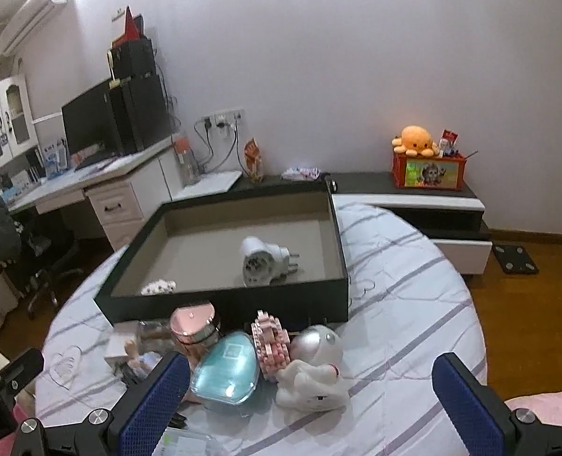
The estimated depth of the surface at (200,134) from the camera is 1.51 meters.
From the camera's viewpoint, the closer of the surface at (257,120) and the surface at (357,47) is the surface at (357,47).
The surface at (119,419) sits 0.06 meters from the camera.
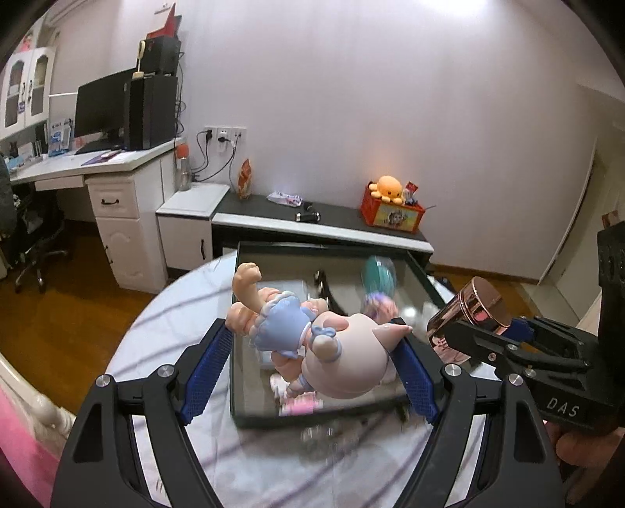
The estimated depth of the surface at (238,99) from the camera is 1.04 meters.
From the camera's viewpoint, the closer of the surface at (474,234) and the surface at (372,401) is the surface at (372,401).
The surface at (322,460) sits 0.16 meters from the camera.
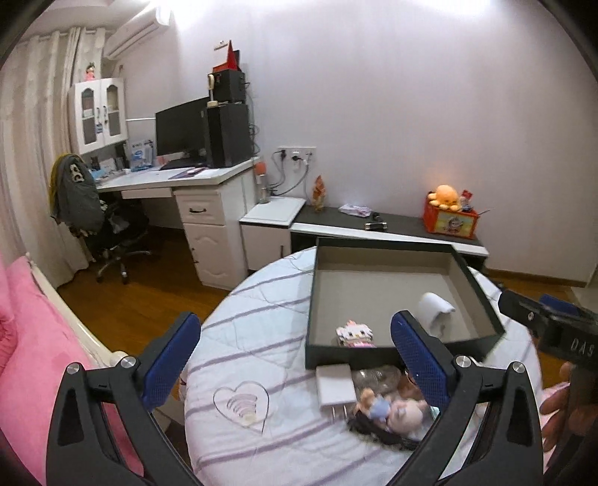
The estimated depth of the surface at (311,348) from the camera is 0.23 meters.
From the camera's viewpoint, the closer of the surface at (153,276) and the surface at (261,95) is the surface at (261,95).
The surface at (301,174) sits 1.44 meters from the camera.
